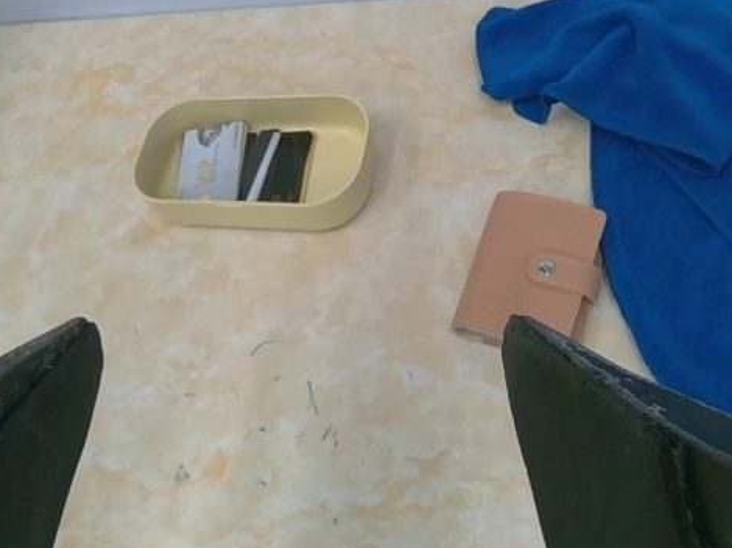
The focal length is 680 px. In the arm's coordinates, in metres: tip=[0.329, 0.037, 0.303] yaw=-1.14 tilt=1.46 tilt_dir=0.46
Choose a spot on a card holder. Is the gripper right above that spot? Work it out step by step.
Card holder: pixel (536, 266)
Spot straight below the gripper: (444, 543)
Error right in the picture ≈ 0.077 m
Error up in the picture ≈ 0.153 m
Picture right, in the arm's axes = (cos(yaw), sin(yaw)) = (cos(-1.14), sin(-1.14)) = (0.418, -0.909)
Picture up, in the arm's axes = (-sin(yaw), cos(yaw)) = (0.909, 0.418)
Move = error right * picture right + error up * picture up = 0.077 * (0.418, -0.909) + 0.153 * (0.909, 0.418) = (0.171, -0.006) m
Target = tip + move = (0.329, 0.037) + (0.171, -0.006) = (0.500, 0.031) m
Distance to move = sqrt(0.171^2 + (-0.006)^2) = 0.171 m
Lined up (within 0.02 m)? 0.171 >= 0.02, so no
